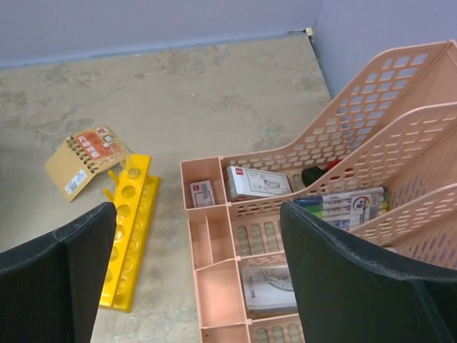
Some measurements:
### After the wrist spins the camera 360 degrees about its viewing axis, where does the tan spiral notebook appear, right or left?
left

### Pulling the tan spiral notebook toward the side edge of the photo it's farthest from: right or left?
right

